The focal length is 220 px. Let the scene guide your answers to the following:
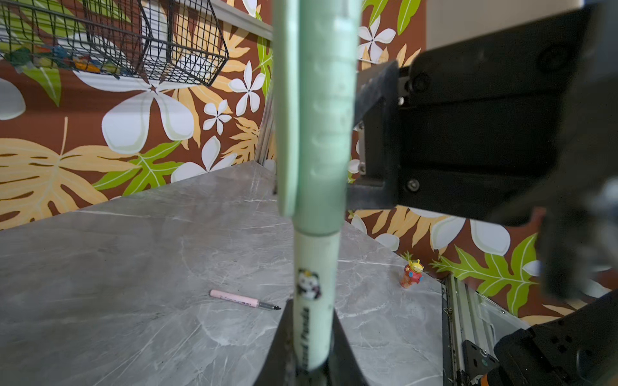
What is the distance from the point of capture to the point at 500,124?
0.275ft

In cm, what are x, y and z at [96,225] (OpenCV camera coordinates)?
(-39.3, 5.9, 40.2)

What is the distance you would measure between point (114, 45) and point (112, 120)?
124 millimetres

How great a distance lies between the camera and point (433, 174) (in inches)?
4.07

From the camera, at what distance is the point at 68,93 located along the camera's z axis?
0.340m

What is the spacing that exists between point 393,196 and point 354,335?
0.374m

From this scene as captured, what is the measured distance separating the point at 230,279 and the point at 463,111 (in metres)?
0.419

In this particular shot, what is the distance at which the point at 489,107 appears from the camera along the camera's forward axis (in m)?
0.085

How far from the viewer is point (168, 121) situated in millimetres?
492

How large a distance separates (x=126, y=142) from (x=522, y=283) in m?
0.977

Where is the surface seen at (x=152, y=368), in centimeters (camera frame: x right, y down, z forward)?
(-19.6, 21.0, 27.3)

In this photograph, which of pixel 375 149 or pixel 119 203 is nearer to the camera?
pixel 375 149

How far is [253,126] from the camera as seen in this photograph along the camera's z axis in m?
0.746

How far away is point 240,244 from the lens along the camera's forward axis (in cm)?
47.5

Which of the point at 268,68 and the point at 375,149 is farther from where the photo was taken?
the point at 268,68

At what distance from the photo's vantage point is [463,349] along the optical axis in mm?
444

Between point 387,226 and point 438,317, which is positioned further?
point 387,226
